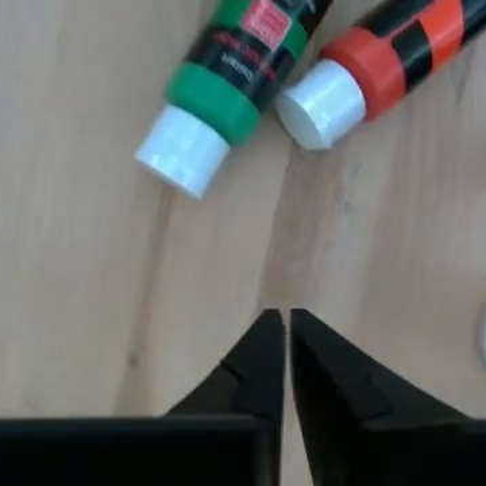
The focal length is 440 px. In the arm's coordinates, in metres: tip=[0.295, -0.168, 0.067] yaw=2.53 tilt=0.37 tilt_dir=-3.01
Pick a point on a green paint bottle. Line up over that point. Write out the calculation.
Green paint bottle: pixel (228, 80)
Spot straight below the gripper: (217, 276)
Gap right in the image ≈ -0.004 m
Gap up in the image ≈ 0.070 m
Image right, in the arm's axes = (cos(yaw), sin(yaw)) = (cos(2.53), sin(2.53)) = (-0.819, 0.574)
Image up, in the arm's axes = (-sin(yaw), cos(yaw)) = (-0.574, -0.819)
Move = gap right × image right + gap up × image up = -0.004 × (-0.819, 0.574) + 0.070 × (-0.574, -0.819) = (-0.037, -0.060) m
Target = tip + move = (0.295, -0.168) + (-0.037, -0.060) = (0.258, -0.228) m
Distance to move = √((-0.037)² + (-0.060)²) = 0.070 m
Already lined up (within 0.02 m)? 0.070 ≥ 0.02, so no
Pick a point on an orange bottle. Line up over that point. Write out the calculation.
Orange bottle: pixel (411, 34)
Spot straight below the gripper: (217, 276)
Gap right in the image ≈ 0.061 m
Gap up in the image ≈ 0.089 m
Image right, in the arm's axes = (cos(yaw), sin(yaw)) = (cos(2.53), sin(2.53)) = (-0.819, 0.574)
Image up, in the arm's axes = (-sin(yaw), cos(yaw)) = (-0.574, -0.819)
Move = gap right × image right + gap up × image up = 0.061 × (-0.819, 0.574) + 0.089 × (-0.574, -0.819) = (-0.101, -0.038) m
Target = tip + move = (0.295, -0.168) + (-0.101, -0.038) = (0.194, -0.206) m
Distance to move = √((-0.101)² + (-0.038)²) = 0.108 m
Already lined up (within 0.02 m)? 0.108 ≥ 0.02, so no
